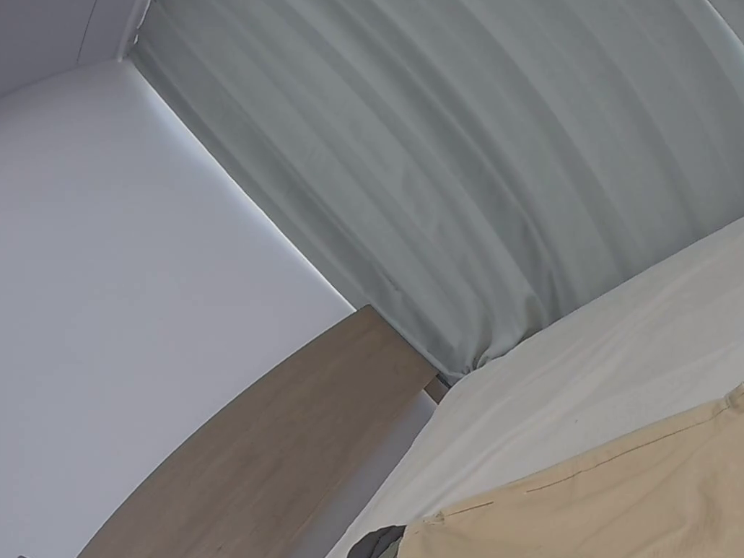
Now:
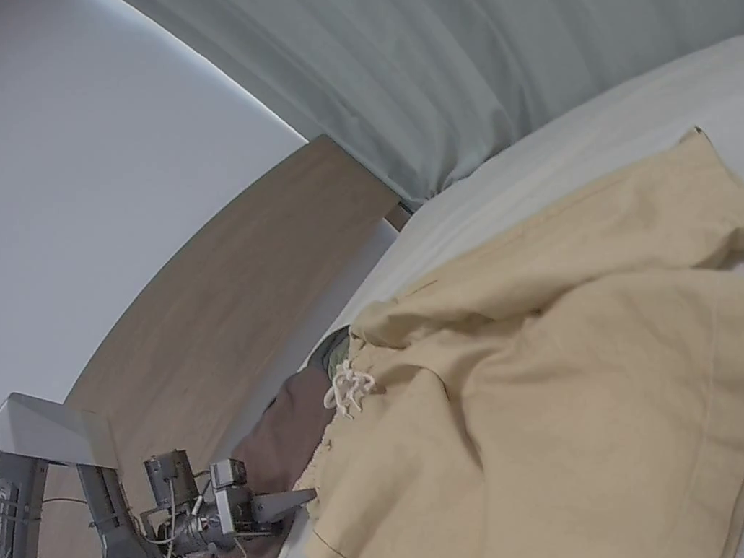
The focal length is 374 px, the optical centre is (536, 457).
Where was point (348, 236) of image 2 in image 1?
[389, 407]
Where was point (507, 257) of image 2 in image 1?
[561, 508]
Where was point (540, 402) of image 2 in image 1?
out of view
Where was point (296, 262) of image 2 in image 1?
[339, 431]
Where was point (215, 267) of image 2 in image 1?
[260, 428]
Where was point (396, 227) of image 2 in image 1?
[435, 399]
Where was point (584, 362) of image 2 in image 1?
out of view
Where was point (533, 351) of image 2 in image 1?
out of view
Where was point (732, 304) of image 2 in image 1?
out of view
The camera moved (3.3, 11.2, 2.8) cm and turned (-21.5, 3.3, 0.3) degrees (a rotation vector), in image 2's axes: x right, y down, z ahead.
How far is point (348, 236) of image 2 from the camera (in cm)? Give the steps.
Same point in image 1: (389, 407)
Lens distortion: too large to triangulate
Estimated depth ≈ 103.1 cm
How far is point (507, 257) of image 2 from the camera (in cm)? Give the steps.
Same point in image 1: (561, 508)
Lens distortion: too large to triangulate
Estimated depth ≈ 35.7 cm
